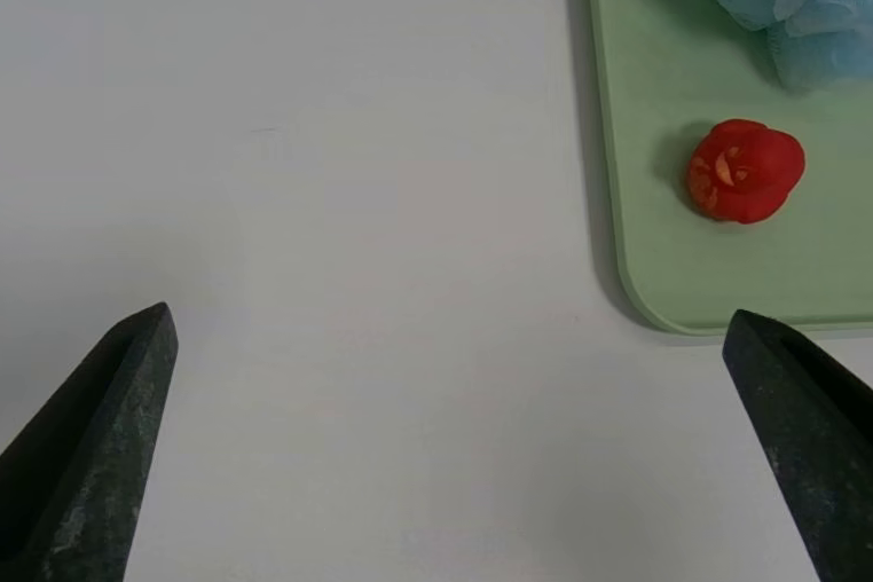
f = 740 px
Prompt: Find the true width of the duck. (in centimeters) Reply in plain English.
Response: The duck is approximately 4.5 centimetres in width.

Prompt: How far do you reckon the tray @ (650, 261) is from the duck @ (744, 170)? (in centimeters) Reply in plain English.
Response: Straight-line distance, the tray to the duck: 5.4 centimetres.

